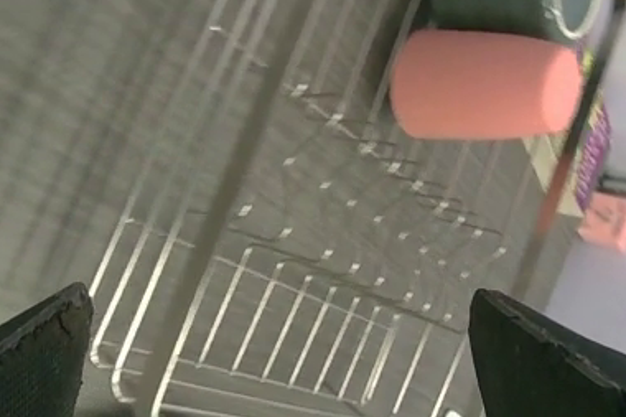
Input: Answer right or left: which side of the gripper is the pink cup seen at (462, 83) on in the image?
Output: right
Input: Does a 0.6 m forward stroke of the gripper carry the fingertips past the pink cup seen at (462, 83)? Reply YES or NO.
Output: YES
